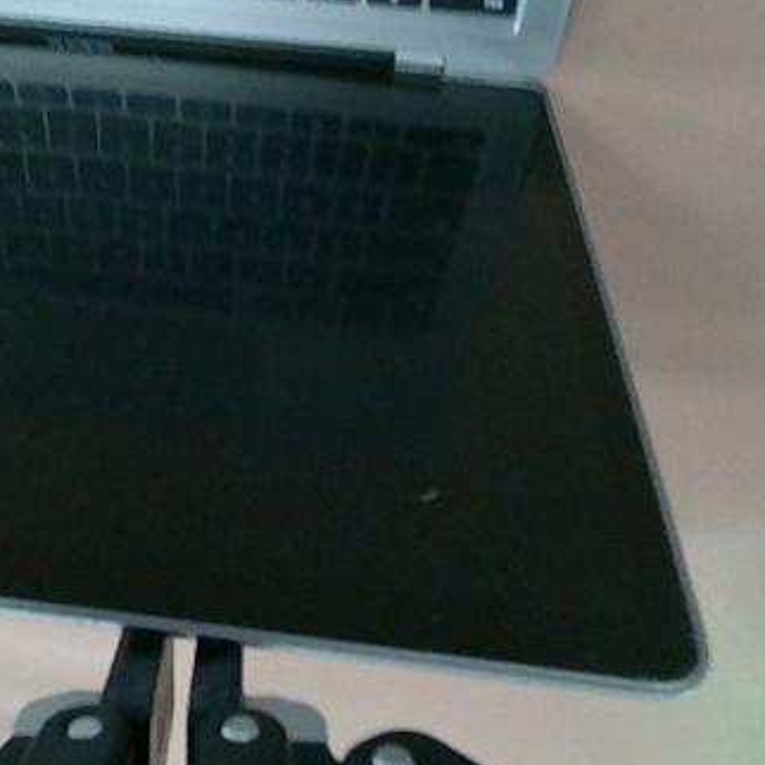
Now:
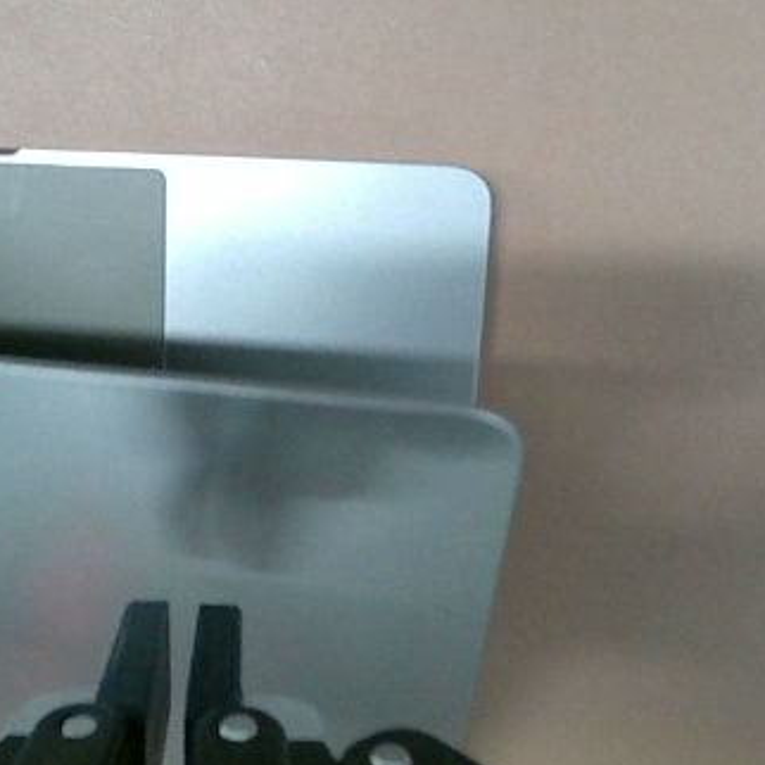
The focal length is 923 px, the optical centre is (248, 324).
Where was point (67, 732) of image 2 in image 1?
on the gripper
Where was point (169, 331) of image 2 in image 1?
out of view
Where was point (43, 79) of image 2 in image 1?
out of view
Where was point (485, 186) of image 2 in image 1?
out of view
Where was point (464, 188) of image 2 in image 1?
out of view
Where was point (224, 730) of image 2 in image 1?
on the gripper
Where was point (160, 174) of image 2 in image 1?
out of view
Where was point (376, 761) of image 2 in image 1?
on the gripper
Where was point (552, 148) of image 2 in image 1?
out of view
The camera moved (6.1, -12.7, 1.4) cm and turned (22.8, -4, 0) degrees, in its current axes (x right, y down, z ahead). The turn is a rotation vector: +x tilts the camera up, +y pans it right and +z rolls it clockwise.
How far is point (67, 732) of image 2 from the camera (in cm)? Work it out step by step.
Same point in image 1: it moves with the camera, so can't triangulate
Depth ≈ 11.5 cm
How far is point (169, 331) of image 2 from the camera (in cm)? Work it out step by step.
Same point in image 1: out of view, so can't triangulate
Depth ≈ 25.2 cm
